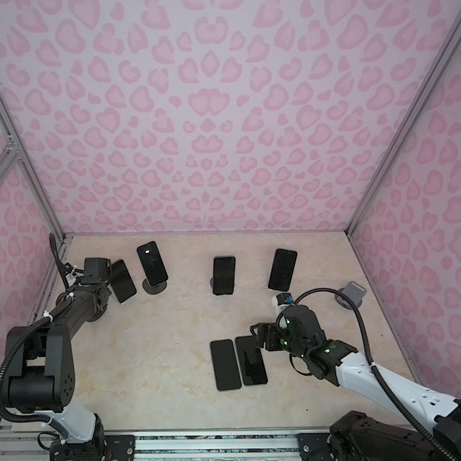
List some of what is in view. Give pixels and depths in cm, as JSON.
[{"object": "dark round stand", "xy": [156, 290], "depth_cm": 104.4}, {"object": "aluminium diagonal frame beam", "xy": [8, 157], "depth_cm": 88.1}, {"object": "silver smartphone on round stand", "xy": [149, 254], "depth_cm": 97.4}, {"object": "blue-edged smartphone", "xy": [224, 267], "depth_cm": 97.6}]
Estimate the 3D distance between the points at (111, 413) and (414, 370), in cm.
90.9
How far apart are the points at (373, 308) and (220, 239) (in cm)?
58.3
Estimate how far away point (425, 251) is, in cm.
90.4
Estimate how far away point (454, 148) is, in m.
0.792
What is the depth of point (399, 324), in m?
1.017
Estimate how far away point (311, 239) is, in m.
1.216
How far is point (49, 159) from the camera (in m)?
1.004
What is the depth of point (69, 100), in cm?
86.9
